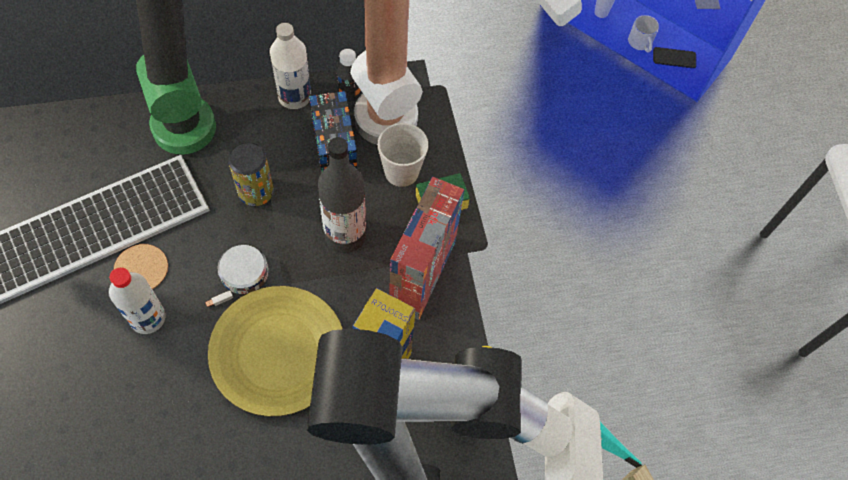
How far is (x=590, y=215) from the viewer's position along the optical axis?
2.60 metres

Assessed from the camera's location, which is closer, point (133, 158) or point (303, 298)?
point (303, 298)

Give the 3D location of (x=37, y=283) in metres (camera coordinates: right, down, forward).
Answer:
(-0.672, 0.076, 1.478)

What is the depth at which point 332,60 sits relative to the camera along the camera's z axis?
6.916 feet

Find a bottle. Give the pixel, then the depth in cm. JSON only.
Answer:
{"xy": [290, 68], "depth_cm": 156.5}

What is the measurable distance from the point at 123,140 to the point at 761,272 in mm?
1847

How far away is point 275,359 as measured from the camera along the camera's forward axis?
1.45 meters

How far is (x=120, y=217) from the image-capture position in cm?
153.8

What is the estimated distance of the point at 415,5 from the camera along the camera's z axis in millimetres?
2936

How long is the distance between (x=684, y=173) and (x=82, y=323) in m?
1.90

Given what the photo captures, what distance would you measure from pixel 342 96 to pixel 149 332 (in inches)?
21.83

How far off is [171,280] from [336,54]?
82.1 centimetres

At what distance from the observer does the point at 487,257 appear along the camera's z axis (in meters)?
2.52

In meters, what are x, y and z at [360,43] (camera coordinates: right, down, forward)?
(-0.154, -0.478, 2.069)

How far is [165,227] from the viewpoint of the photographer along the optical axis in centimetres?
153.9

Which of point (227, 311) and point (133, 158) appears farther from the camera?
point (133, 158)

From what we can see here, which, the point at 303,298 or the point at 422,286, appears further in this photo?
the point at 303,298

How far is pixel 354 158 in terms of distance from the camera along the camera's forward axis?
1.58 metres

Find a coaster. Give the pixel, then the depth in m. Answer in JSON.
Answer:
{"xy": [144, 263], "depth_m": 1.514}
